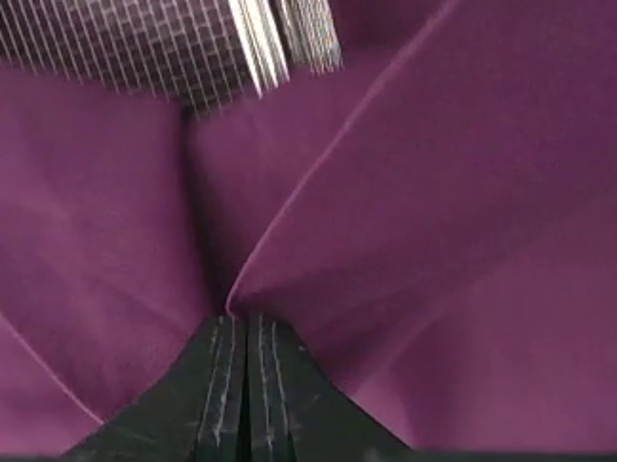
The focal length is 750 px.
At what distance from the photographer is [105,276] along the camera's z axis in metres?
0.25

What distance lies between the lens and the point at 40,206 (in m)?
0.26

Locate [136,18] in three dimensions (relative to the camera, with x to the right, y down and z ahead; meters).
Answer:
(-0.063, -0.078, 0.270)

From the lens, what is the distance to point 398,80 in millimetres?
152

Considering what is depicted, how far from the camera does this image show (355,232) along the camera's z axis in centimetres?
15.1

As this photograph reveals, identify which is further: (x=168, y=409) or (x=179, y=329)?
(x=179, y=329)

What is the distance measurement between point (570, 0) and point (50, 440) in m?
0.24

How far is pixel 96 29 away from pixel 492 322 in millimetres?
180

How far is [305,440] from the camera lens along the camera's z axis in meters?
0.08

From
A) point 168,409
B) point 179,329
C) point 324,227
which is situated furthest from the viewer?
point 179,329

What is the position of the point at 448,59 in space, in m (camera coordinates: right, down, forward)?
(0.028, -0.034, 0.153)

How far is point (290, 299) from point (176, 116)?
0.15m

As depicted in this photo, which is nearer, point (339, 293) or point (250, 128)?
point (339, 293)

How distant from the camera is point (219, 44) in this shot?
0.27 meters

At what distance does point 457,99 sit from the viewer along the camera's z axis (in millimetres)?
155

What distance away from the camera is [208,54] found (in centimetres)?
26.7
